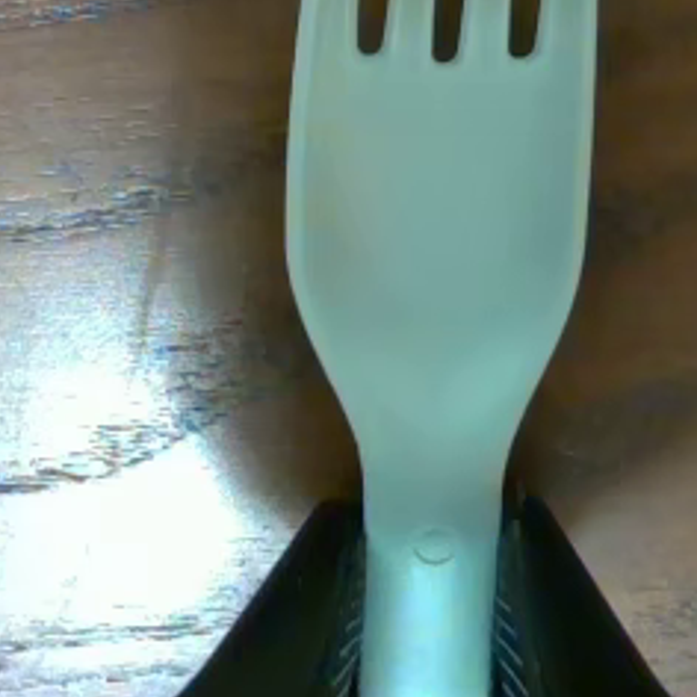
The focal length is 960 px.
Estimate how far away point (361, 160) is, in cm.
8.3
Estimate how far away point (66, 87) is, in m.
0.08
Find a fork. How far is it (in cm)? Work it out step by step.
Position in the image: (435, 146)
Endpoints: (288, 232), (583, 249)
Size in pixels = sqrt((583 - 288)^2 + (249 - 232)^2) = 295 px
Real size: about 2.6 cm
Distance = focal length * real size / size in pixels = 960 * 2.6 / 295 = 8.5 cm
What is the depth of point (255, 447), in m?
0.09
